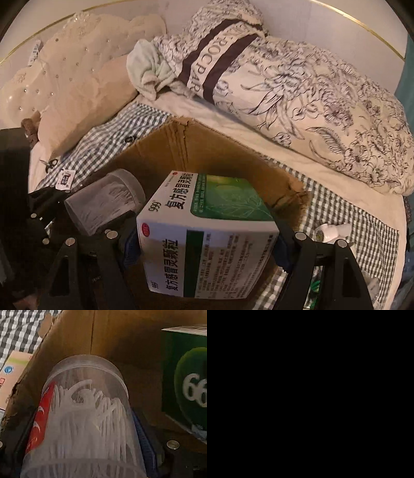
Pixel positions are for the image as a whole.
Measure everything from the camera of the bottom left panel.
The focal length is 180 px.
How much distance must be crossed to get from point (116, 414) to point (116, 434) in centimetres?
1.2

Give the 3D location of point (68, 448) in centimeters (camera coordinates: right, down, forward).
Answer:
(-1.5, 2.5, 7.6)

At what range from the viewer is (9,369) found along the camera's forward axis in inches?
10.18

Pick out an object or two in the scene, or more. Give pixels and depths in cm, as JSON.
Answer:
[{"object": "open cardboard box", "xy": [119, 310], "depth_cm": 21.2}, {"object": "small pink medicine box", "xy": [8, 380], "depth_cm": 24.9}]

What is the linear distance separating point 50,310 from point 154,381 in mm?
259

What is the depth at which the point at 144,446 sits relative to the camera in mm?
93

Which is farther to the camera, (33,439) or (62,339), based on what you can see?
(62,339)

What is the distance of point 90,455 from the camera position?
7.6 cm

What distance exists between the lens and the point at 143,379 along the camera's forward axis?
0.292m

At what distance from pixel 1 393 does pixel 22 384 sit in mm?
156

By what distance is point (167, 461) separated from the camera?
0.080m

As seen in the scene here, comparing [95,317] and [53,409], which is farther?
[95,317]

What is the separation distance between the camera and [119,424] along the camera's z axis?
92 mm

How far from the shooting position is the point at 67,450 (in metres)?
0.076

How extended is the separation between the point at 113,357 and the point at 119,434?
22.4 cm

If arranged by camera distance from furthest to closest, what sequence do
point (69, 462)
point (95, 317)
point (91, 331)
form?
point (91, 331), point (95, 317), point (69, 462)

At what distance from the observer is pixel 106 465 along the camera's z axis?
3.09 inches

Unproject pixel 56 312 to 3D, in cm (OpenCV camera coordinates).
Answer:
(-9.8, -17.0, 34.0)
